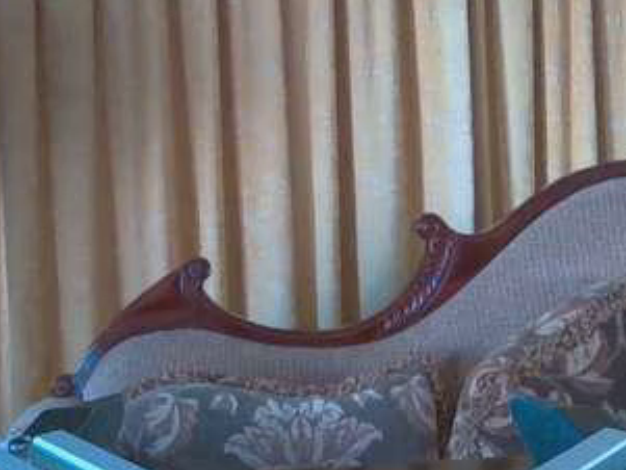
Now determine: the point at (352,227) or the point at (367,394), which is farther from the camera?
the point at (352,227)
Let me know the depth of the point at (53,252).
~2.42 m
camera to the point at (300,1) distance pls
~2.43 m
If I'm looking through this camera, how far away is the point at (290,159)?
~2.46 m
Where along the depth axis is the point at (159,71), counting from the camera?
~2.40 m
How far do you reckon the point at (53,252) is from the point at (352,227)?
~0.90 m
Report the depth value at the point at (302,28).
~2.43 m
